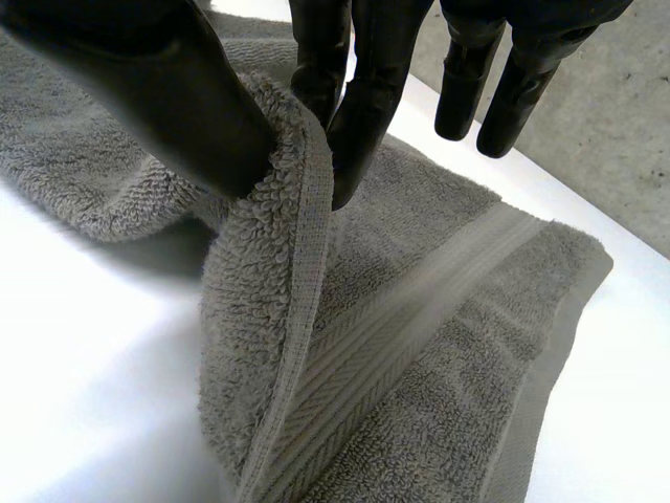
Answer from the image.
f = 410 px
### From where the camera is, is the spot at pixel column 533, row 159 the more distant one compared to the spot at pixel column 490, row 167? True or false?
True.

### What is the depth value of the spot at pixel column 612, row 58?
Roughly 543 millimeters.

### Depth reading at the spot at pixel column 651, row 324?
Roughly 356 millimeters.

### How much further away from here is the spot at pixel column 440, row 45 than the spot at pixel column 644, row 206?
Roughly 155 millimeters.

### I'd like to know the distance between the spot at pixel column 578, row 193 and the spot at pixel column 644, row 206.
Roughly 82 millimeters.

